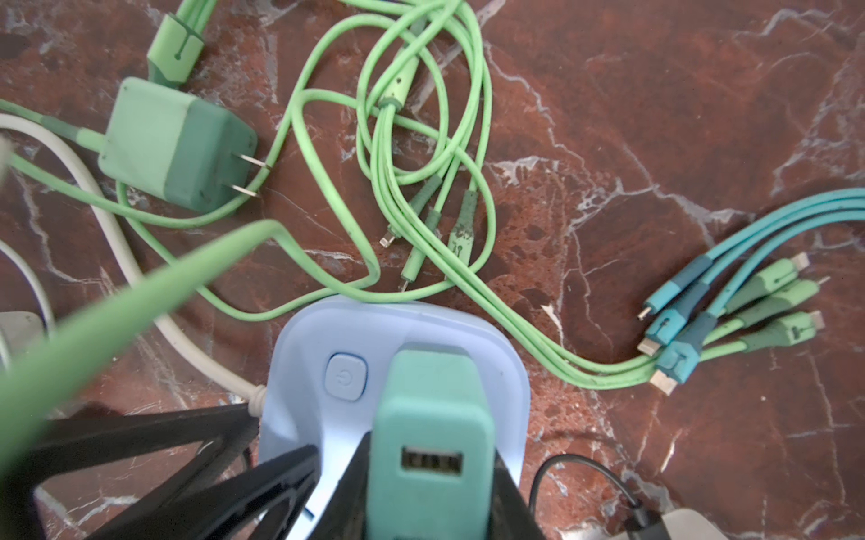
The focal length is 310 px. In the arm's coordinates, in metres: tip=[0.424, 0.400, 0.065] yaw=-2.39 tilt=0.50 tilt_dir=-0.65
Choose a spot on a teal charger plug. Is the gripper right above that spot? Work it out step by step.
Teal charger plug: pixel (434, 426)
Where the gripper would land: (417, 445)
Offset right in the image: about 0.006 m
Offset up in the image: about 0.019 m
Image right, in the arm's axes = (cos(yaw), sin(yaw)) = (cos(-2.39), sin(-2.39)) = (-0.731, -0.683)
Image up, in the arm's axes = (-sin(yaw), cos(yaw)) = (0.683, -0.731)
Move = offset right * image right + offset up * image up = 0.006 * (-0.731, -0.683) + 0.019 * (0.683, -0.731) = (0.009, -0.018) m
Goal = tip + move = (0.424, 0.400) + (0.009, -0.018) = (0.433, 0.382) m
Length of the move = sqrt(0.009^2 + (-0.018)^2) = 0.02012 m
Lined up (within 0.02 m)? 0.02012 >= 0.02, so no
